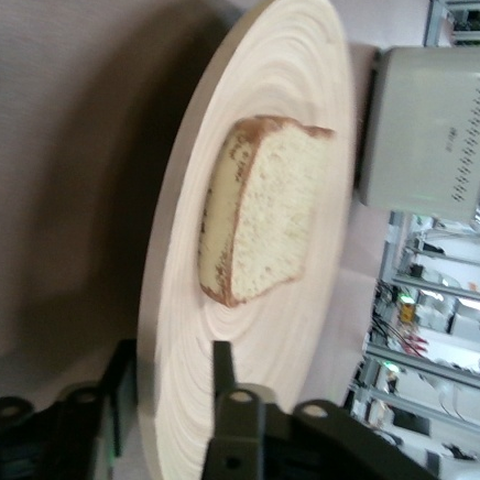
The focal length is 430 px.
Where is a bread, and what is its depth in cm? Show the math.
Location: (264, 210)
Endpoints: (234, 307), (285, 117)
Size in pixels = √((285 − 234)² + (307 − 117)²) = 197 px
Physical size ≈ 10.8 cm
Depth = focal length × physical size / size in pixels = 430 × 10.8 / 197 = 23.6 cm
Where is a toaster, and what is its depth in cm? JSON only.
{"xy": [435, 133], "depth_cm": 61.4}
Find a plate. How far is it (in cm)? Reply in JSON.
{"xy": [286, 84], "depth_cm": 25.7}
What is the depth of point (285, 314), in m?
0.37
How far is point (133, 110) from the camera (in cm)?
17.9
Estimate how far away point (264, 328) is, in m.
0.34
